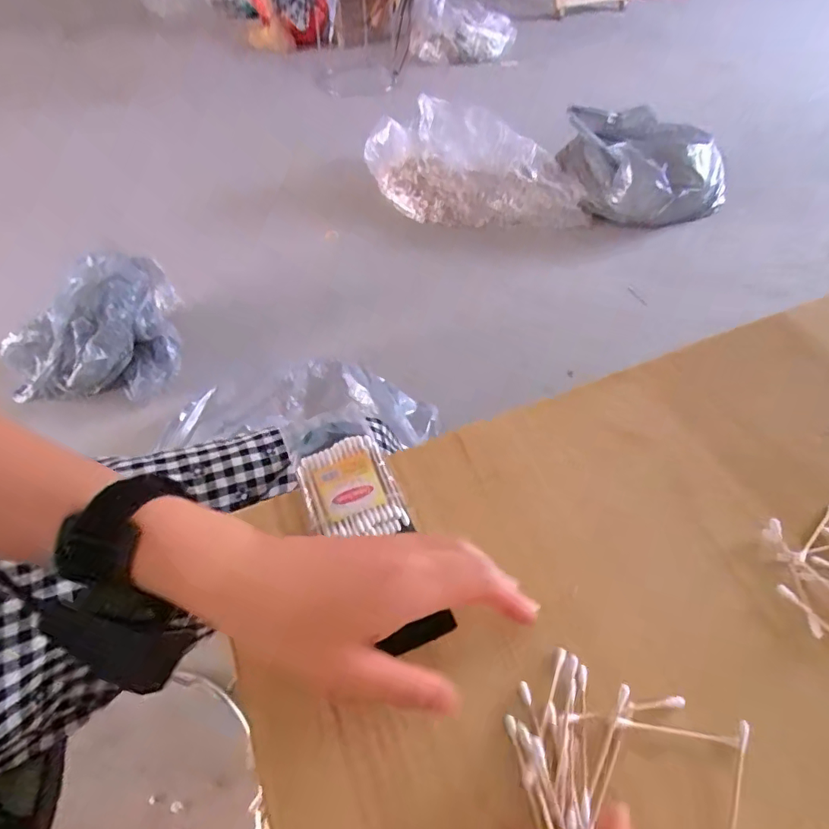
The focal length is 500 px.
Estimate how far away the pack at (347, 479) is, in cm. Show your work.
Endpoints: (344, 438), (377, 536)
Actual span: about 7.3 cm
Span in the image = sqrt((377 - 344)^2 + (536 - 438)^2) = 103 px
Depth = focal length * actual span / span in the image = 500 * 7.3 / 103 = 35.4 cm
